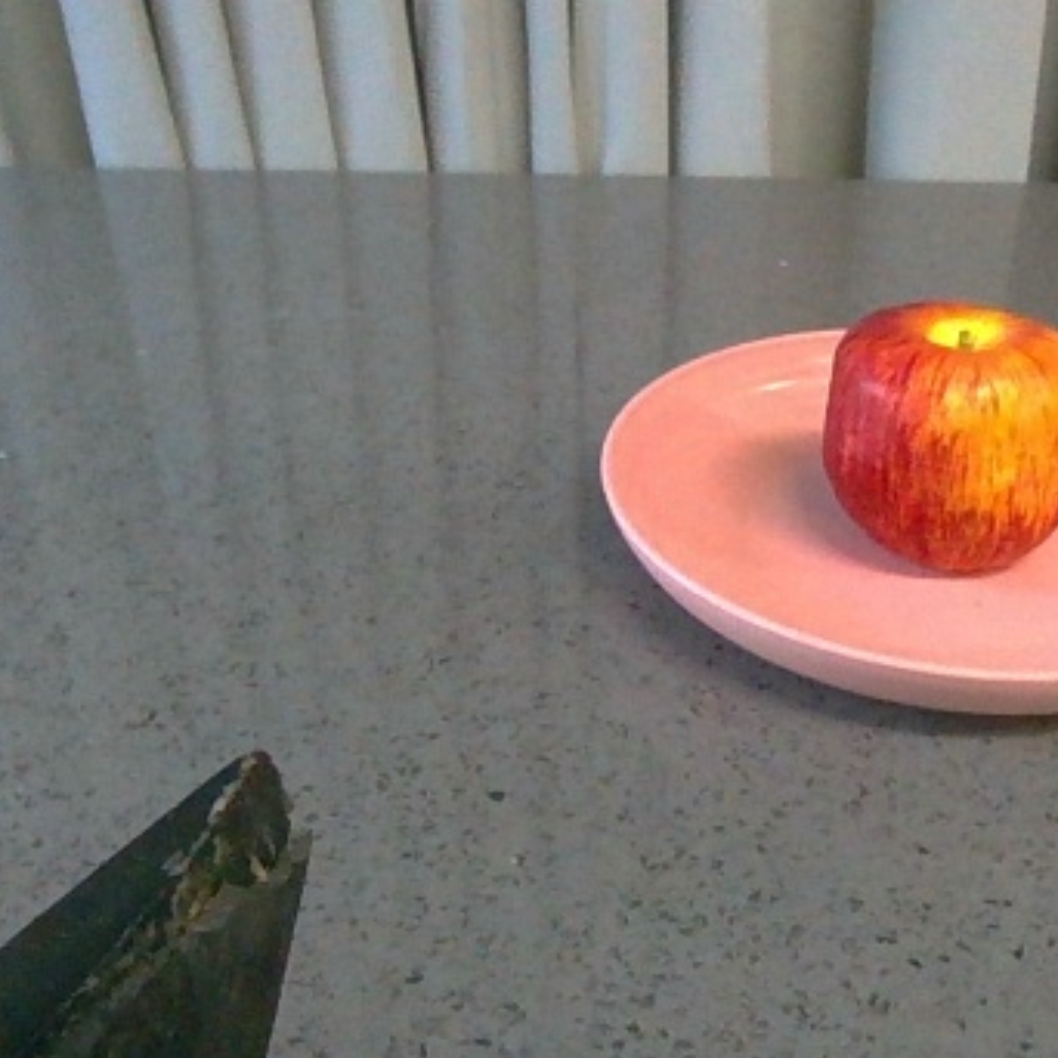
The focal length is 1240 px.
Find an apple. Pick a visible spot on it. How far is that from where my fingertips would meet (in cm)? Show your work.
Where the fingertips would meet: pixel (782, 769), depth: about 10.2 cm
Apple: pixel (954, 447), depth: about 29.3 cm
Forward = object depth - fingertip depth = 29.3 - 10.2 = 19.1 cm
Right of the fingertips: about 5.8 cm
Down from the fingertips: about -3.6 cm
Total distance = sqrt(forward^2 + right^2 + down^2) = sqrt(19.1^2 + 5.8^2 + (-3.6)^2) = 20.3 cm
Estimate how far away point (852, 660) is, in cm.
26.3
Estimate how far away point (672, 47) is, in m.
0.704
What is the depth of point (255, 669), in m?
0.299
